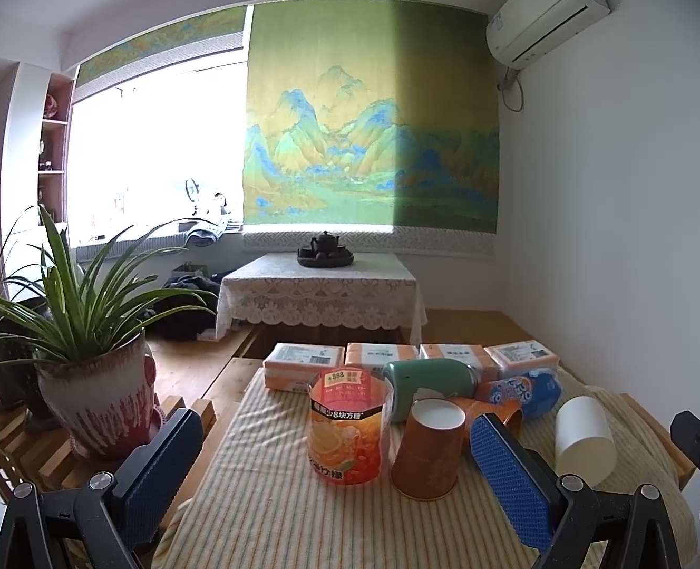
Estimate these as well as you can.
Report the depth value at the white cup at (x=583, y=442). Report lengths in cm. 23.1
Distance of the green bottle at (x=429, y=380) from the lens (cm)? 36.5
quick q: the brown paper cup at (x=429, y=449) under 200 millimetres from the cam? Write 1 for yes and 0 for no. 0
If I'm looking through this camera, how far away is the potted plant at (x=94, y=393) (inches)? 9.3
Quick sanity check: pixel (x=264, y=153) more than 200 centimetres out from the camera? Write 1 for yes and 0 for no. 0
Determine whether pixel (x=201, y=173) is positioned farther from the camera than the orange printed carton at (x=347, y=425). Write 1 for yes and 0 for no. 1
